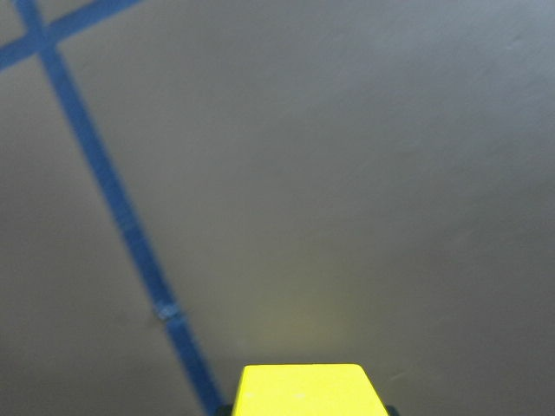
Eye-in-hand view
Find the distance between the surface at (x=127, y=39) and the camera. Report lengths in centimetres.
18.0 cm
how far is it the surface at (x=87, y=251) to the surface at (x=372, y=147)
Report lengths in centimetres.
13.4 cm
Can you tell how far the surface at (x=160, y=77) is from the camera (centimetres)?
18.0 cm
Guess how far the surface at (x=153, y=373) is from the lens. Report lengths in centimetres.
17.4 cm
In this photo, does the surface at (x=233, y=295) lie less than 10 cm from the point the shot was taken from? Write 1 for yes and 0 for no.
0
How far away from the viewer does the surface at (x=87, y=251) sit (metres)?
0.176 m
